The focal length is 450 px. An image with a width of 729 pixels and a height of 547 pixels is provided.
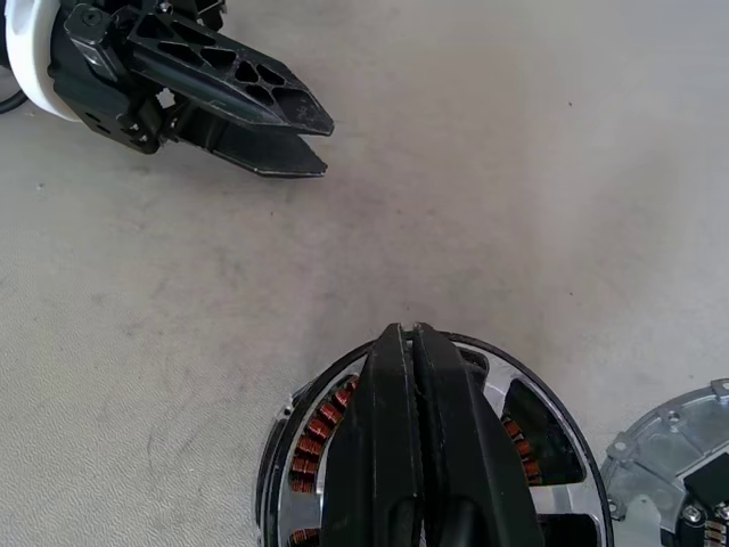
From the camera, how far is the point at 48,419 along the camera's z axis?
0.505 ft

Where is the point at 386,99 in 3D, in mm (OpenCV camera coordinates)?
(18, -103, 267)

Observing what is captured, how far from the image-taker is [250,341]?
175mm

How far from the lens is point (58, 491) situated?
14.2cm

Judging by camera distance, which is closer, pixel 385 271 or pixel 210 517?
pixel 210 517

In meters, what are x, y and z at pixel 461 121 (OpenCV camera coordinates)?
(0.061, -0.089, 0.263)

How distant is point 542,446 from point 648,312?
135 mm

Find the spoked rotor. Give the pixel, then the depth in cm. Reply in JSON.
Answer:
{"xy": [486, 368], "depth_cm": 10.8}

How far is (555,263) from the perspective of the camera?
211mm

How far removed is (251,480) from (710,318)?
20.5cm

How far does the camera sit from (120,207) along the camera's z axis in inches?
8.17

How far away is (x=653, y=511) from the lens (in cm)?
11.0

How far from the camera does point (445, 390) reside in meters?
0.073

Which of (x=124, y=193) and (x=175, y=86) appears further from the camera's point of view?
(x=124, y=193)

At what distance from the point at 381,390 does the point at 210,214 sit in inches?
6.27

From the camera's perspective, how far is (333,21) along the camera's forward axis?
29.9cm

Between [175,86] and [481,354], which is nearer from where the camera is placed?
[481,354]

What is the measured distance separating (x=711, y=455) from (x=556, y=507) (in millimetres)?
54
